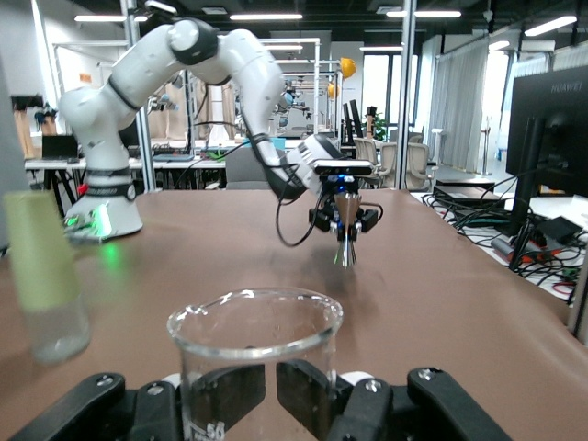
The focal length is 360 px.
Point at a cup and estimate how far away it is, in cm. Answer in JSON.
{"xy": [260, 397], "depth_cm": 9.8}
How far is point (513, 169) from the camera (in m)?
1.18
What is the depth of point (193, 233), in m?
1.03
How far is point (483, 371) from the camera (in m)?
0.47
